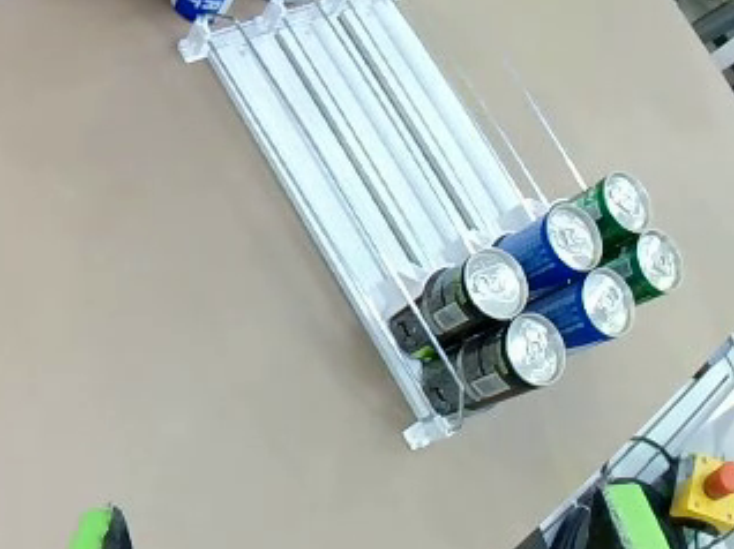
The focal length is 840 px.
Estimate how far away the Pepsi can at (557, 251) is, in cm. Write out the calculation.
Real size: about 4.8 cm
Opposite edges: (538, 221), (573, 277)
Size in pixels = sqrt((573 - 538)^2 + (277 - 221)^2) = 66 px
Depth = focal length * real size / size in pixels = 840 * 4.8 / 66 = 61.1 cm
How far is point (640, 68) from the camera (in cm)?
92.3
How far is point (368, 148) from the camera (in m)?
0.704
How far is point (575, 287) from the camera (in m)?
0.587
